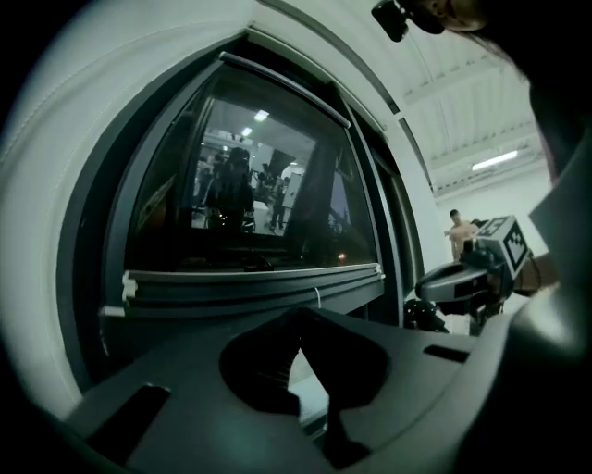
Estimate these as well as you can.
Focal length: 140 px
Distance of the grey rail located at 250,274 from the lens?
Approx. 0.222 m
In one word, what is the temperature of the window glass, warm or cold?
I can't tell; a photo doesn't show temperature.
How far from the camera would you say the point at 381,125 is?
Approx. 1.128 m
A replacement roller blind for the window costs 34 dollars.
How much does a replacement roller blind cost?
A replacement roller blind costs 34 dollars.
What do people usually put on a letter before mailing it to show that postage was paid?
A postage stamp
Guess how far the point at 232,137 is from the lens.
Approx. 0.262 m
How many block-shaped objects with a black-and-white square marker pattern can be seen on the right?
Just one
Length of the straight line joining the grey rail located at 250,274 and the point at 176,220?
Approx. 0.151 m
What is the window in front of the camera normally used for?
A window is normally used to let in light and let people see through to the other side.
